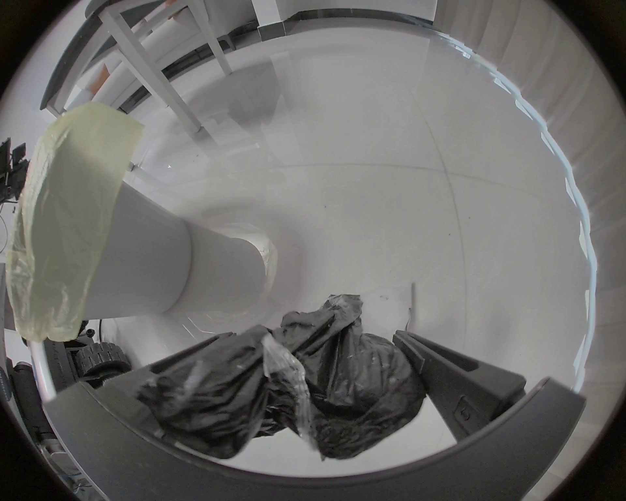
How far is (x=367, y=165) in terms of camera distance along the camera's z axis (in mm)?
229

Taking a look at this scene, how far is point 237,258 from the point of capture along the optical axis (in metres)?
0.22

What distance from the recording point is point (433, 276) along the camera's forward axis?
0.18m

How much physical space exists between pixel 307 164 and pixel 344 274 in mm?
172

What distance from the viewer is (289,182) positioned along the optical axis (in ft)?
0.78

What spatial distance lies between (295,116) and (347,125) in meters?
0.11

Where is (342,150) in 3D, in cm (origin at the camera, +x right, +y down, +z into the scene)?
(4.6, -15.8, 24.1)

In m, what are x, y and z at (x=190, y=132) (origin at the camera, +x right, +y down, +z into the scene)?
(-0.317, -0.306, 0.322)

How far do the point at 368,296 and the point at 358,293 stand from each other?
0.01 meters

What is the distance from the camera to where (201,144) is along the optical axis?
0.30m

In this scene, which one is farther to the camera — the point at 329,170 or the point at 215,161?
the point at 215,161

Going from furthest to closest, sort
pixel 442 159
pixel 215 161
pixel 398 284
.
pixel 215 161 > pixel 442 159 > pixel 398 284

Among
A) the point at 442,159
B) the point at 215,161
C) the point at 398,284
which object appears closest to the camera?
the point at 398,284

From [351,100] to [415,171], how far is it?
208 millimetres

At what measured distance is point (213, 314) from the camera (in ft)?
0.69

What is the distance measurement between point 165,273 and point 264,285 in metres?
0.14

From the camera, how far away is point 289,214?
0.744ft

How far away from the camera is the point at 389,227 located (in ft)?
0.67

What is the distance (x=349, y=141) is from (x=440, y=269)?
9.20 inches

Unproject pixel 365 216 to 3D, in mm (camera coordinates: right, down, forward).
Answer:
(68, -45, 212)

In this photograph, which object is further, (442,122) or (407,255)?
(442,122)

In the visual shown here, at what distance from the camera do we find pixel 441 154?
0.22 m

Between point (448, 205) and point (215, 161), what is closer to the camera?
point (448, 205)
